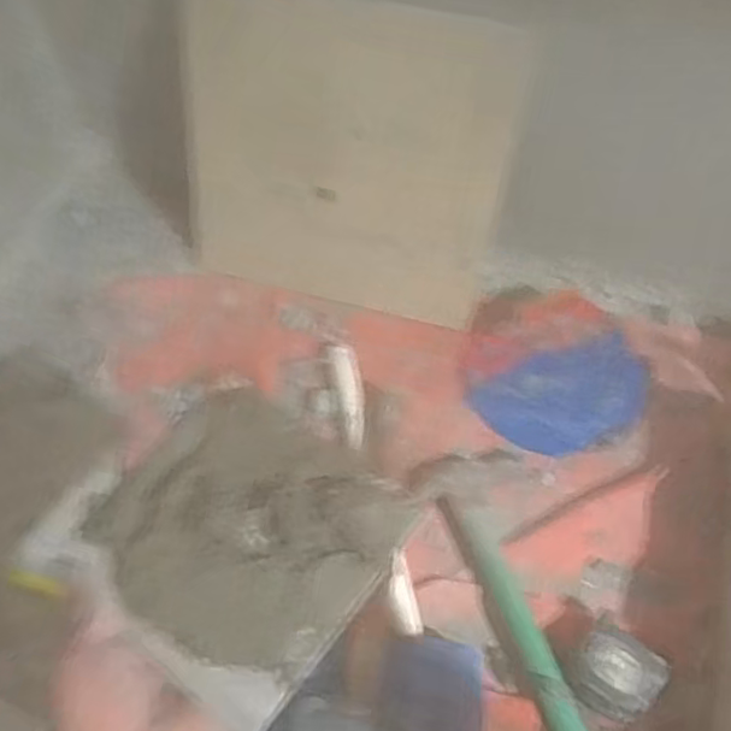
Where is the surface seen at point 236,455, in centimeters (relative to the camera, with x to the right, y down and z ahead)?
(-6.9, 4.9, 39.4)

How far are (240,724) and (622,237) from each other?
0.609 metres

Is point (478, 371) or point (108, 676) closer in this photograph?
point (108, 676)

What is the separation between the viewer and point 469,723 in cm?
57.6

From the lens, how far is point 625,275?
78.1 centimetres

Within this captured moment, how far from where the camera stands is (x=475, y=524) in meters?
0.657

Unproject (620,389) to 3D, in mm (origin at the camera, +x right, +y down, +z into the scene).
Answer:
(252, 24, 734)

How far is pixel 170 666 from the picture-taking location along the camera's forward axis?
1.166 feet

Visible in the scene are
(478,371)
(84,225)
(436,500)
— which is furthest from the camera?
(84,225)

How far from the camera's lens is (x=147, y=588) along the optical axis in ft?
1.212

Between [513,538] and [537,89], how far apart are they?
1.295 feet

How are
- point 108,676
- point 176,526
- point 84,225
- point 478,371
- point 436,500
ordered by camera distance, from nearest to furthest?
1. point 108,676
2. point 176,526
3. point 436,500
4. point 478,371
5. point 84,225

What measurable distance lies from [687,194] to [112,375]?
1.946ft

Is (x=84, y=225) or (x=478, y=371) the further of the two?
(x=84, y=225)

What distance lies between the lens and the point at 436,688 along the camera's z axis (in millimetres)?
591

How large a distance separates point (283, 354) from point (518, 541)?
29.8cm

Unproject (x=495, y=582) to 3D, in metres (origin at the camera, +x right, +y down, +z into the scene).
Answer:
(0.114, 0.189, 0.638)

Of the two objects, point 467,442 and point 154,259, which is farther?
point 154,259

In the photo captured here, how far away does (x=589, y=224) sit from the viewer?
2.509 ft

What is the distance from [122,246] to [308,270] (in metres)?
0.219

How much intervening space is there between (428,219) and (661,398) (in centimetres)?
28.5

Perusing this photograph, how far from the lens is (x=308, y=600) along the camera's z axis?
0.364 m

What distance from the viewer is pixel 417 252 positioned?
731 mm
